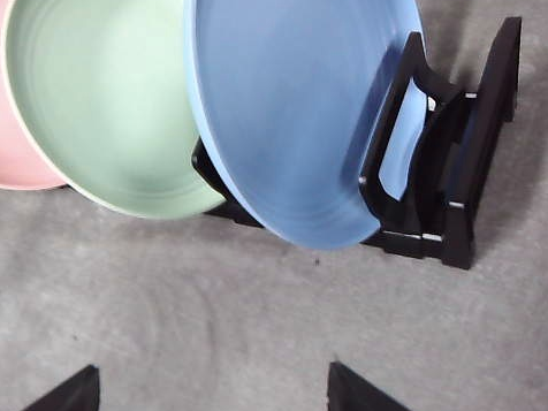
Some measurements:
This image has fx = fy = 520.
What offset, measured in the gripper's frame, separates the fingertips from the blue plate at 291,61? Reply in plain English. The fingertips need to go 4.6 cm right, 6.8 cm up and 21.2 cm forward.
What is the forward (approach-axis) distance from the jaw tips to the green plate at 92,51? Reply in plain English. Approx. 29.1 cm.
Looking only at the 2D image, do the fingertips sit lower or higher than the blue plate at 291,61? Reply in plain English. The fingertips are lower in the 2D image.
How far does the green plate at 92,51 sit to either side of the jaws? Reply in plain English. That's 8.3 cm left.
